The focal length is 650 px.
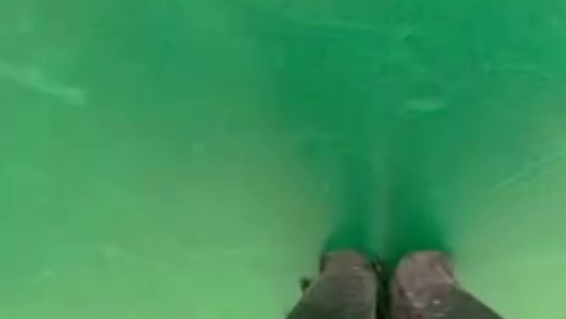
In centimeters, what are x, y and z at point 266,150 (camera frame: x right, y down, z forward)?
(-0.2, -0.1, 9.3)

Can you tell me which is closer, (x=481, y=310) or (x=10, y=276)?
(x=481, y=310)

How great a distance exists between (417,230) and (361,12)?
35mm

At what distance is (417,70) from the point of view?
0.285ft

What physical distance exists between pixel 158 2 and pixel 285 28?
17mm

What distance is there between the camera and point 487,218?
95 mm

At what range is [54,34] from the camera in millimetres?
88

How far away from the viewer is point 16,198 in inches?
3.86

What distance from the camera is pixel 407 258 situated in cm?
9.9

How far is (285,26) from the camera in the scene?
0.282 feet

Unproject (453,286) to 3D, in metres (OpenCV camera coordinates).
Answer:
(0.023, 0.017, 0.086)

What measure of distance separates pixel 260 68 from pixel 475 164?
33 millimetres

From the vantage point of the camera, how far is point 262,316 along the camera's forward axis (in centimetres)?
10.3

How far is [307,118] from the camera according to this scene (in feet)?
0.297

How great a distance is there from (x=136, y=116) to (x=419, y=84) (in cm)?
3.9

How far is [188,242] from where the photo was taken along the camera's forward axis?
0.321 feet

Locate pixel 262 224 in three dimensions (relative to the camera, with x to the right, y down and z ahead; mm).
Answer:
(-3, 10, 98)

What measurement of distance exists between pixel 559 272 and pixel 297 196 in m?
0.041
